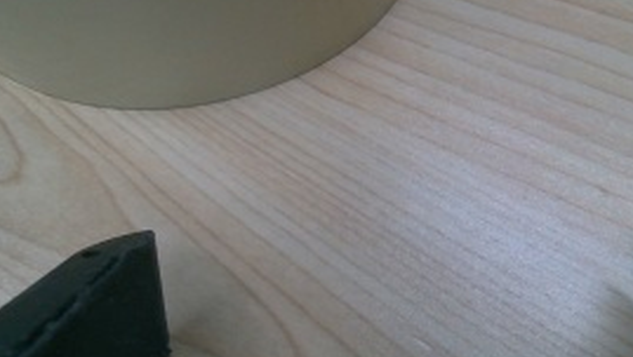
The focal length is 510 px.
Let me know the depth of pixel (450, 71).
Approximately 12.5 centimetres
How much distance separates the camera from pixel (321, 193)?
Approximately 11.1 centimetres
Estimate depth: pixel (236, 315).
Approximately 9.8 centimetres
Report the depth value at pixel (238, 341).
Approximately 9.6 centimetres
what is distance of pixel (535, 245) to the camera
Approximately 10.0 centimetres
How far is it from pixel (532, 320) over to pixel (238, 341)?
Approximately 5.6 centimetres
How far does pixel (532, 320) lie from the point of view of this shot?
Approximately 9.2 centimetres
